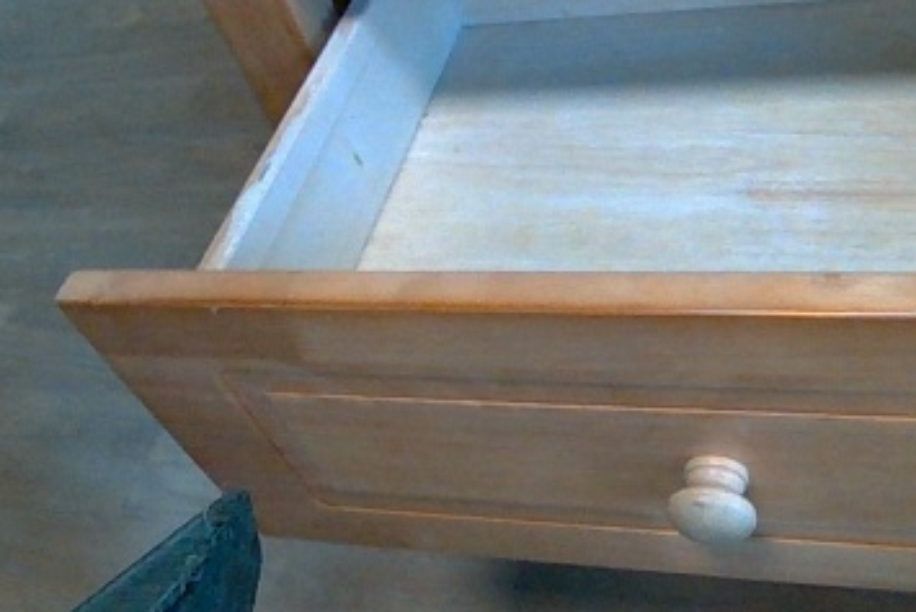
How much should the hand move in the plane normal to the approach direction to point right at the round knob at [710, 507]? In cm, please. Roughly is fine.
Right: 3 cm; down: 12 cm.
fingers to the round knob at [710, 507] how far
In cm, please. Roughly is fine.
19 cm.
